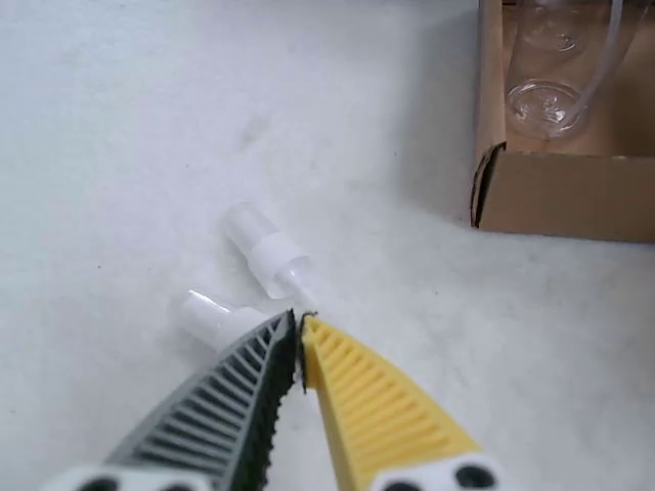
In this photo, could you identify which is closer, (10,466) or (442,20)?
(10,466)

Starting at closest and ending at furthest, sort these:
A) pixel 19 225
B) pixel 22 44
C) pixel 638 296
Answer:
1. pixel 638 296
2. pixel 19 225
3. pixel 22 44

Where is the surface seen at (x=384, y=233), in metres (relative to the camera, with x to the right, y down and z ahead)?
(0.024, -0.005, 0.204)

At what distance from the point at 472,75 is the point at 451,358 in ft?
0.505

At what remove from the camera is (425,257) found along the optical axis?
195 millimetres

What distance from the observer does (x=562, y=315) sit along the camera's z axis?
0.174 m

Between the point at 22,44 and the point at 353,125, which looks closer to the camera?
the point at 353,125

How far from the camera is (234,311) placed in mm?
191

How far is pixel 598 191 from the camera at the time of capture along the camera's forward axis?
162 millimetres

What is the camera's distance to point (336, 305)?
190mm

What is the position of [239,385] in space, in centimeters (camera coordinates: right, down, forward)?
(-2.0, 3.1, 10.2)

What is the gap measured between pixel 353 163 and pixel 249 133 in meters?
0.062

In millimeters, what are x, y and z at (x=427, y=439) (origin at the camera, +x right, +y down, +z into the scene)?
(18, 36, 86)

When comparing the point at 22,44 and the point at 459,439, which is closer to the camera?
the point at 459,439

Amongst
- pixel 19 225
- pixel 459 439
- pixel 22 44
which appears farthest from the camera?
pixel 22 44

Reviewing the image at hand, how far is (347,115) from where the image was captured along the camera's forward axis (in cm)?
24.5

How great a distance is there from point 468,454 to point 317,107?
205 millimetres

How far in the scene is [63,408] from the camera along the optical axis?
7.24 inches

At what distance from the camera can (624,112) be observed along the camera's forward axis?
21.7 centimetres

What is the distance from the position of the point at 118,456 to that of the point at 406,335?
0.390ft

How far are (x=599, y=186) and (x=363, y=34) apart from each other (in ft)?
0.567

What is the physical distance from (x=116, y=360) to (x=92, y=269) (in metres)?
0.050

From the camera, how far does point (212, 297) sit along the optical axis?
201 mm
